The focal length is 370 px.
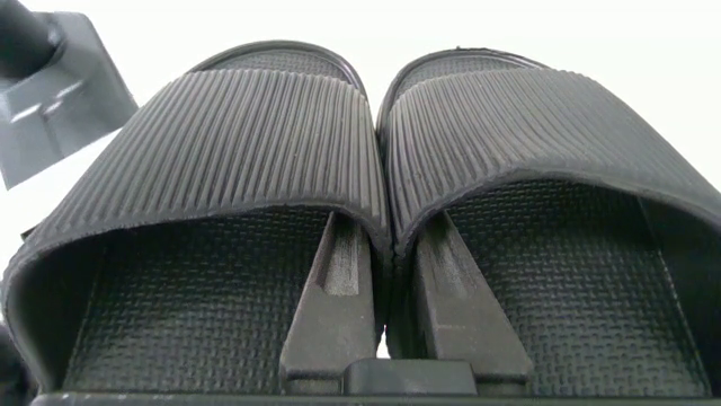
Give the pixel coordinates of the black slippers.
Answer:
(259,147)

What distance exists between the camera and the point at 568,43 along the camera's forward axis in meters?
0.35
